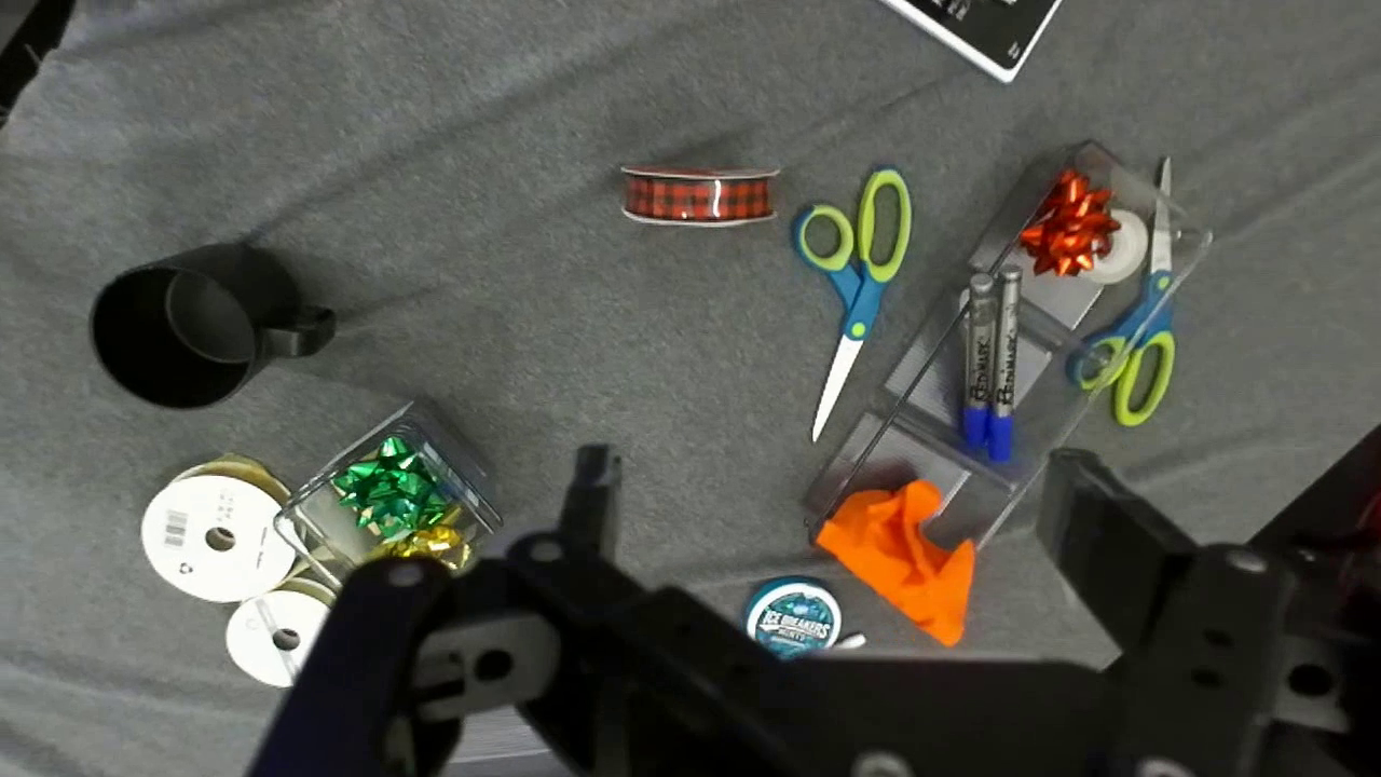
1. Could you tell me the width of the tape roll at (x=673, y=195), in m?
0.032m, roughly.
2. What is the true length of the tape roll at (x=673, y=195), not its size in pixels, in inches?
Somewhere around 3.4in.
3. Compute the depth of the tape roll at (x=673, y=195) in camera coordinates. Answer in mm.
Looks like 452mm.
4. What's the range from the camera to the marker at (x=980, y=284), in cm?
51.8cm or so.
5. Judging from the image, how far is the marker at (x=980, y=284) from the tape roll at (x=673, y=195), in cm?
Approximately 21.4cm.
